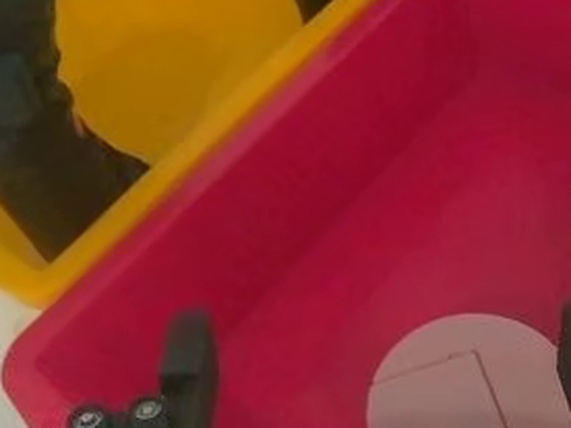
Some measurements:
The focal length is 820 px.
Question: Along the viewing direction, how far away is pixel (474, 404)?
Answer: It's about 18.4cm away.

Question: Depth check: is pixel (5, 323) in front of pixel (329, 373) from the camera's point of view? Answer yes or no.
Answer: no

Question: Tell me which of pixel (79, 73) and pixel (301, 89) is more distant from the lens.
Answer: pixel (79, 73)

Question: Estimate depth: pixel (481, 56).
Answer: Maybe 34.9cm.

